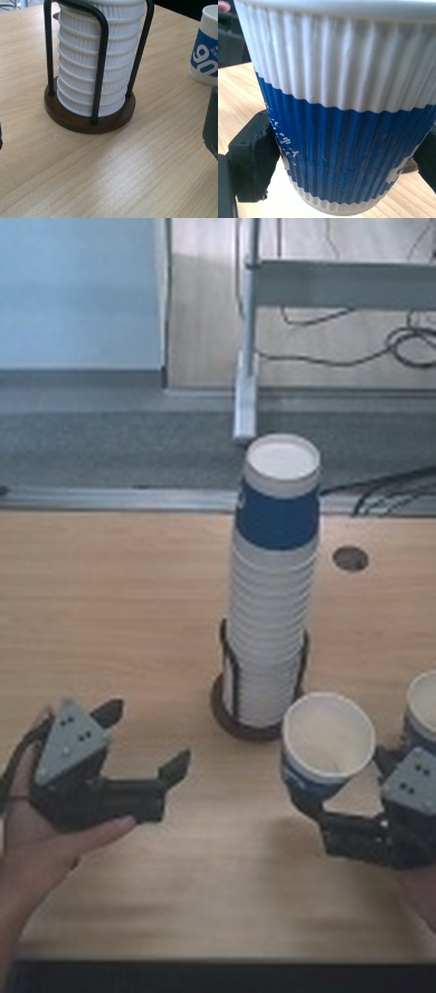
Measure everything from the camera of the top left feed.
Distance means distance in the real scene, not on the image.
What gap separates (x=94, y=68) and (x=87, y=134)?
2.95 inches

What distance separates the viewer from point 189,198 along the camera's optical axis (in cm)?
21.9

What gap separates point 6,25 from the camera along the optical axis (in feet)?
1.387

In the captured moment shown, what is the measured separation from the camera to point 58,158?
0.227 metres

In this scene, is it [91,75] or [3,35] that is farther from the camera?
[3,35]

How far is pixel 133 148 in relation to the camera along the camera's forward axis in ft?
0.824

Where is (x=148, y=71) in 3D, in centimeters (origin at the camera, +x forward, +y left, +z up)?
(36.5, -5.7, 5.5)

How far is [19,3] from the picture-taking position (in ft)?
6.723

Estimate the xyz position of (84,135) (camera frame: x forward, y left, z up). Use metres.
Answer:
(0.254, 0.026, -0.028)

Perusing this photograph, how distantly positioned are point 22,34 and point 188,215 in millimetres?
363

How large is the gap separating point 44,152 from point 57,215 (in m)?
0.062

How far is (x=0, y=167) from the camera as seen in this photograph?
21.0cm

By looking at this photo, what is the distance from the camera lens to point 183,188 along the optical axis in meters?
0.225

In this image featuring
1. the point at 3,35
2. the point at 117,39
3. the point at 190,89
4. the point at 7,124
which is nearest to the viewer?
the point at 117,39

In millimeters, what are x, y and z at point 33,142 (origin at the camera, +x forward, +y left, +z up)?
(237, 76, -33)

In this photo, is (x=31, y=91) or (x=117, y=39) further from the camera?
(x=31, y=91)

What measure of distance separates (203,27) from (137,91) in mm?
118

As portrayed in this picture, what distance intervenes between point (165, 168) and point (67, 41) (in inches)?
5.87

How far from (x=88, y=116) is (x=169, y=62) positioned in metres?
0.203

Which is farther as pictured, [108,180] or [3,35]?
[3,35]

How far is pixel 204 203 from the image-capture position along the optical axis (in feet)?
0.712

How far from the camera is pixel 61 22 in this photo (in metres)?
0.209

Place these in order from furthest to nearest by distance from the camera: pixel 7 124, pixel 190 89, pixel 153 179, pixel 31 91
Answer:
pixel 190 89
pixel 31 91
pixel 7 124
pixel 153 179
